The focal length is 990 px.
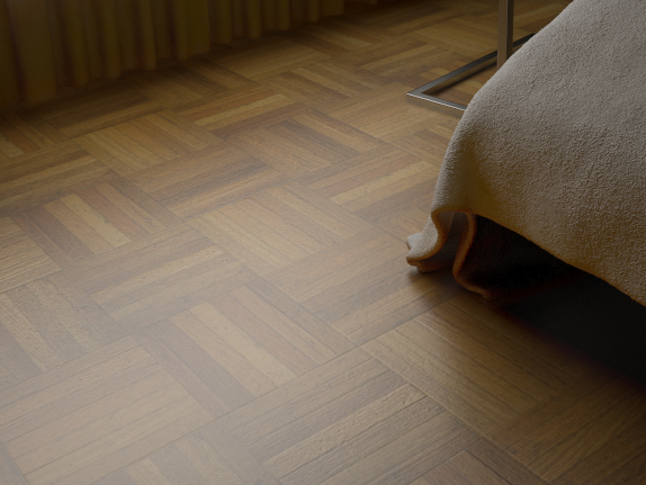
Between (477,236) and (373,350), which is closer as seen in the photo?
(373,350)

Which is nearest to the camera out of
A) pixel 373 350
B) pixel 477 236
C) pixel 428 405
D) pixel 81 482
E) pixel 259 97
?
pixel 81 482

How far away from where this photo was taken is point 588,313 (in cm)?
162

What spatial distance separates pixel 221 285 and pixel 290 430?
0.39m

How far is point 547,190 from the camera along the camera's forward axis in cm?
140

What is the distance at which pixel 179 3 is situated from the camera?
253 centimetres

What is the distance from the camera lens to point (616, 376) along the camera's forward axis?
1.49m

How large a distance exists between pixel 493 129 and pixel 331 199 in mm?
567

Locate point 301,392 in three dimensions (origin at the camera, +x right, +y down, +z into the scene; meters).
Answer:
(-0.03, 0.21, 1.48)

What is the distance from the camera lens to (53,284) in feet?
5.74

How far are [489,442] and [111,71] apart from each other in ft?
4.98

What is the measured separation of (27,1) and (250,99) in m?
0.59

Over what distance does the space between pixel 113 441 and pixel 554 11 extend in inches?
80.9

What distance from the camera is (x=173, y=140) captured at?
7.40ft

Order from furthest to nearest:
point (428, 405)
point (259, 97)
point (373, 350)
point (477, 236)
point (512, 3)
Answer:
1. point (259, 97)
2. point (512, 3)
3. point (477, 236)
4. point (373, 350)
5. point (428, 405)

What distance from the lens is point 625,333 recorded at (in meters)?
1.57

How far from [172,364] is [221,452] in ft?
0.70

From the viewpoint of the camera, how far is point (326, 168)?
2.10 m

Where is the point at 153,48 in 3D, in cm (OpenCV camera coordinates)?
(-44, -50, 253)

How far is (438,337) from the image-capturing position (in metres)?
1.58

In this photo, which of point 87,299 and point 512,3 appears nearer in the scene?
point 87,299

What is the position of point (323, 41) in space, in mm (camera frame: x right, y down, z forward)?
(3, -574, 2803)
